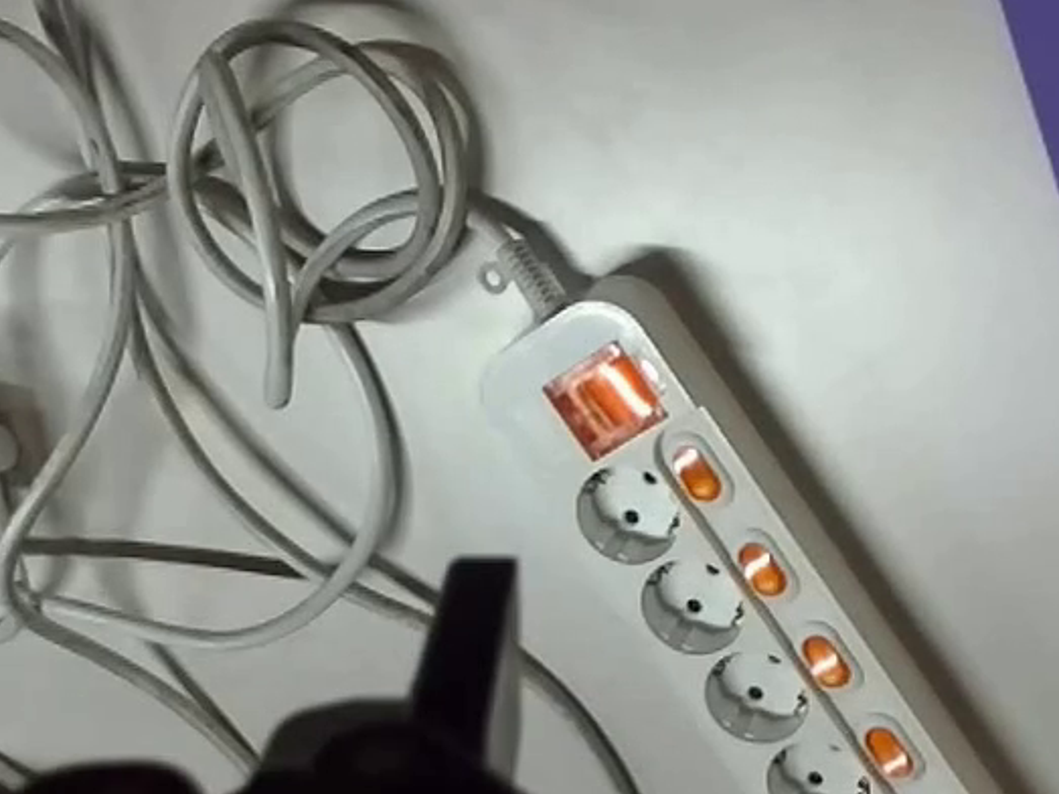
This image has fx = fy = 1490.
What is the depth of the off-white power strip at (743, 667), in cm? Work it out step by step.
Physical span ≈ 8.2 cm
Opposite edges: (679, 712), (859, 587)
Span in pixels = sqrt((859 - 679)^2 + (712 - 587)^2) = 219 px
Distance from the camera = focal length * physical span / span in pixels = 1490 * 8.2 / 219 = 55.8 cm
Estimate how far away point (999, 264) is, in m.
0.505
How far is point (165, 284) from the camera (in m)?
0.597
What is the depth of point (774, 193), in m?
0.517
